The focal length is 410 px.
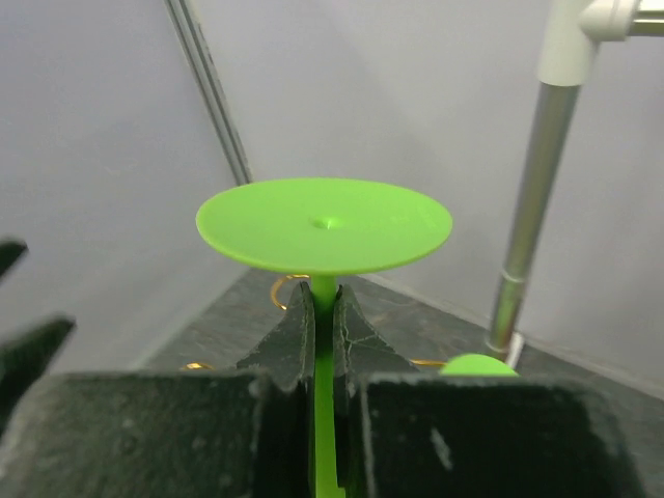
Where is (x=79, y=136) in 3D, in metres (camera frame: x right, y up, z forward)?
(-0.400, 0.180, 0.636)

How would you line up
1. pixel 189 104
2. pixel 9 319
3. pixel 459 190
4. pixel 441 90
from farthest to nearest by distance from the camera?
pixel 189 104
pixel 9 319
pixel 459 190
pixel 441 90

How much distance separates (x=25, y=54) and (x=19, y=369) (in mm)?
540

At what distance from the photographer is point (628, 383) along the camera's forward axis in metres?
0.582

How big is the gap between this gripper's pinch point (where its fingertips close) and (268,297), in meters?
0.716

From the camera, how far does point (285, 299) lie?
83.7 cm

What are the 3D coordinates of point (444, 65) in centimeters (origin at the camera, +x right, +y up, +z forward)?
(13.1, 21.3, 46.6)

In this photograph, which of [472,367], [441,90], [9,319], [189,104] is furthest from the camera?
[189,104]

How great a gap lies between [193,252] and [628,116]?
78.5 centimetres

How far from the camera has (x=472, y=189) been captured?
546mm

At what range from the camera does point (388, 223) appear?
12.3 centimetres

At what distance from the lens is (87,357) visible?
0.764 metres

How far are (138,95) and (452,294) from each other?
64.3 centimetres

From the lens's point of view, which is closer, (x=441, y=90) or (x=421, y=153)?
(x=441, y=90)

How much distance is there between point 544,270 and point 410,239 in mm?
519

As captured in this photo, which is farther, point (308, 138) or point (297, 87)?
point (308, 138)

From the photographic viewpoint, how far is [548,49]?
205 millimetres

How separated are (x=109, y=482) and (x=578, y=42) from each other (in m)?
0.242

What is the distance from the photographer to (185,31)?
0.704m

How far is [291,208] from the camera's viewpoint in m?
0.131

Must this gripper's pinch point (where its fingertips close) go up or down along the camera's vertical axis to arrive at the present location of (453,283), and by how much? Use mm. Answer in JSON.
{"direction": "down", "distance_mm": 40}

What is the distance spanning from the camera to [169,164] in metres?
0.776

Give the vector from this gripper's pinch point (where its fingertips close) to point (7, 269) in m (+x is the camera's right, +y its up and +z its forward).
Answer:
(-0.209, 0.005, 0.111)

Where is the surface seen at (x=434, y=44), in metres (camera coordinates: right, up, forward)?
(0.117, 0.235, 0.458)

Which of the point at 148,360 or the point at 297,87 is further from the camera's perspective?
the point at 148,360

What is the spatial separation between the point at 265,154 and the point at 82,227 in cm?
35.8

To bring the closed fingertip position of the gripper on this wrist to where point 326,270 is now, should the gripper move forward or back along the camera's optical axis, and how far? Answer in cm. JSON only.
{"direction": "back", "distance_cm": 5.1}
